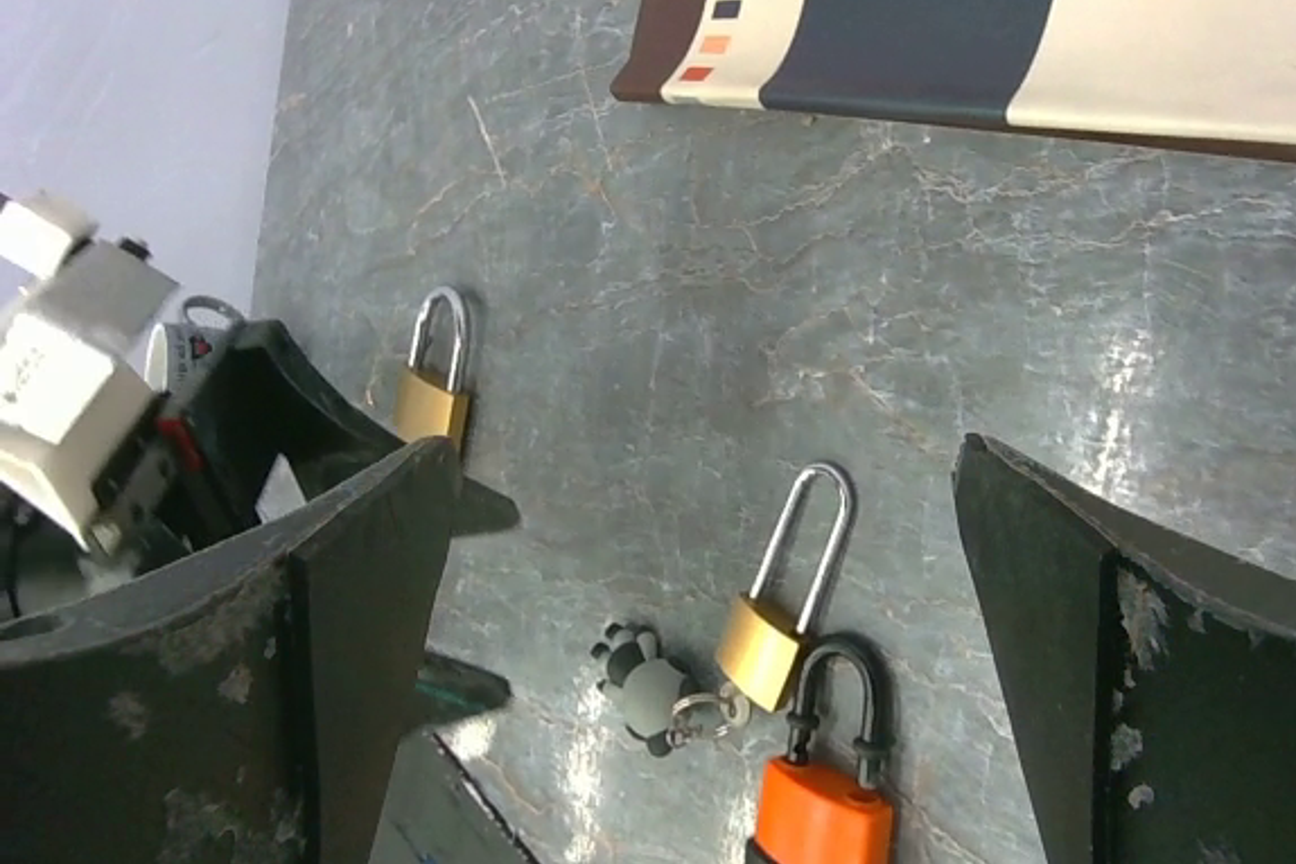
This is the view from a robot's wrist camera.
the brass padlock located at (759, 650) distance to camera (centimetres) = 28
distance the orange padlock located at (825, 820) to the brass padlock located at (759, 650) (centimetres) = 5
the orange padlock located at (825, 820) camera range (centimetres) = 25
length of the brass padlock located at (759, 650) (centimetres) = 8
